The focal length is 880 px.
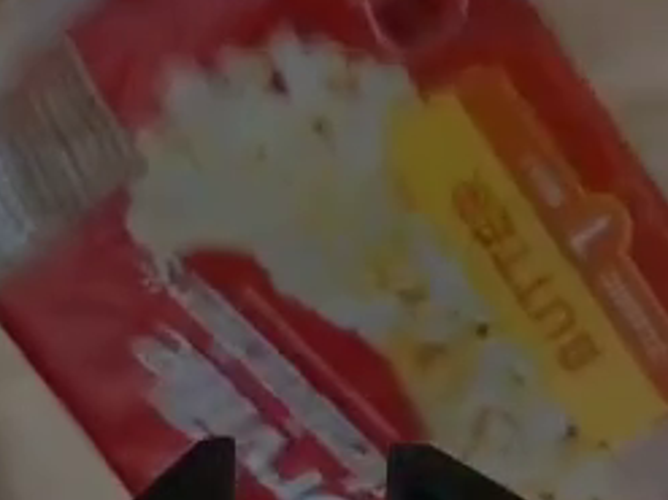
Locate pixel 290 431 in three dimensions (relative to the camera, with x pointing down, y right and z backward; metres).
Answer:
(0.031, -0.008, -0.148)

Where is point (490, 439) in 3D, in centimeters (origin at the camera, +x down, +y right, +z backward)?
(3.1, 2.5, -14.4)

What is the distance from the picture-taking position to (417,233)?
14.1cm

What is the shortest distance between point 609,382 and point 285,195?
0.194 ft

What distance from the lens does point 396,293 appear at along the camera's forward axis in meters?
0.14

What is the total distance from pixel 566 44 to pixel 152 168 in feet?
0.23

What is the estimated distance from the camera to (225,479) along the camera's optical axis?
0.300 ft

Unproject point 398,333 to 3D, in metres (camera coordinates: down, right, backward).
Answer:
(0.014, 0.010, -0.144)

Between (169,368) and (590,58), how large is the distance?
0.09 meters

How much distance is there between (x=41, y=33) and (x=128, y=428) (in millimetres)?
68

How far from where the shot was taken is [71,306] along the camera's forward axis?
0.481 feet

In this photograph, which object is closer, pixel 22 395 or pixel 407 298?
pixel 407 298

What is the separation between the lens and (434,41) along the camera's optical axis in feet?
0.45

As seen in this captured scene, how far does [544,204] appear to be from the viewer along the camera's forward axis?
5.47 inches

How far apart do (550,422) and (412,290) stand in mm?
31

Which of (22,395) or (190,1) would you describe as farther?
(22,395)

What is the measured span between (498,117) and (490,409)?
4.6cm

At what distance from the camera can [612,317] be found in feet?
0.46

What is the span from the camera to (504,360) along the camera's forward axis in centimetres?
14.2

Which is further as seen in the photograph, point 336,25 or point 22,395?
point 22,395

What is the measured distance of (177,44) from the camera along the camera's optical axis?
140mm
